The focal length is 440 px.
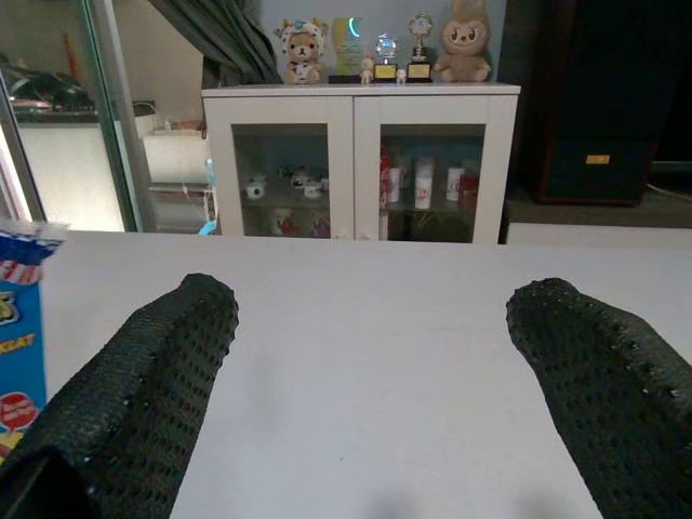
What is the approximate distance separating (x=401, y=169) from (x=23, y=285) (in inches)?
34.41

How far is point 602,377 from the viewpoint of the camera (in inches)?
2.90

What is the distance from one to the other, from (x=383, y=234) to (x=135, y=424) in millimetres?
987

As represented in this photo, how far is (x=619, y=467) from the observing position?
7.1cm

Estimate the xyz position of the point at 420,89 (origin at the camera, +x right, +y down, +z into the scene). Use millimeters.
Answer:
(157, -345, 905)

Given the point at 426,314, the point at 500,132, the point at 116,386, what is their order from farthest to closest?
the point at 500,132 → the point at 426,314 → the point at 116,386

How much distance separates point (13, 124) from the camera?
46.99 inches

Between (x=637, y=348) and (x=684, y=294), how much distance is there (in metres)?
0.43

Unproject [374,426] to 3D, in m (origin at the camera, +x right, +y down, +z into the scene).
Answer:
(0.019, 0.108, 0.271)

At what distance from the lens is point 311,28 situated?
1.05 metres

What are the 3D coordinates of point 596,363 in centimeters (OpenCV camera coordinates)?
(4.4, 1.9, 7.6)

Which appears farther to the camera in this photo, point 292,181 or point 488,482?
point 292,181

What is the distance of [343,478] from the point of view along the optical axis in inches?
9.40

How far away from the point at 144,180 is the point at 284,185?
1.664 ft

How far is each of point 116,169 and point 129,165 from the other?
39mm

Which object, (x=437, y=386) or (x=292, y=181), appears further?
(x=292, y=181)

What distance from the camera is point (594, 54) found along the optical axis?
2.717 feet

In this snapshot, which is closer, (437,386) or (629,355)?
(629,355)

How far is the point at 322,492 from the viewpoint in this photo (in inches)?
9.12

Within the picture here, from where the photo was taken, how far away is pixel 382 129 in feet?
3.12

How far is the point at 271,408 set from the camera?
11.37 inches

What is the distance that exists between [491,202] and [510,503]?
0.82 meters

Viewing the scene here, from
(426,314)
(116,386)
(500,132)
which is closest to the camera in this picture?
(116,386)
